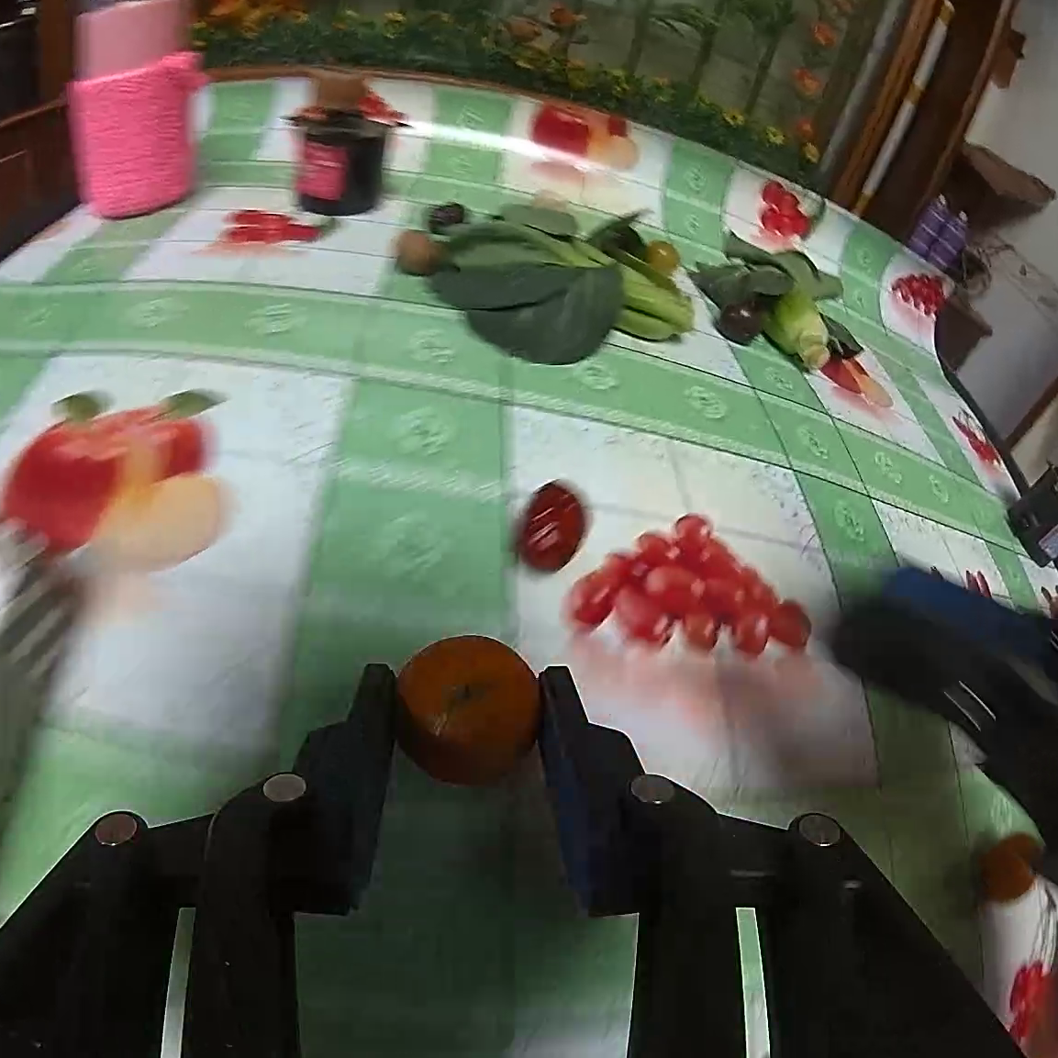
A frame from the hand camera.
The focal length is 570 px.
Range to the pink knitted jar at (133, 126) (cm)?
21.7 centimetres, roughly.
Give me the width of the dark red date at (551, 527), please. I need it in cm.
I'd say 2.0 centimetres.
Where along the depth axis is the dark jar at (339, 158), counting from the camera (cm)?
It's 26.3 centimetres away.
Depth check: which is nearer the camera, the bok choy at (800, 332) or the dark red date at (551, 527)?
That would be the dark red date.
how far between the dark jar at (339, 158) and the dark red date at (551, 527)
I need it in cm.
About 25.9 centimetres, straight-line.
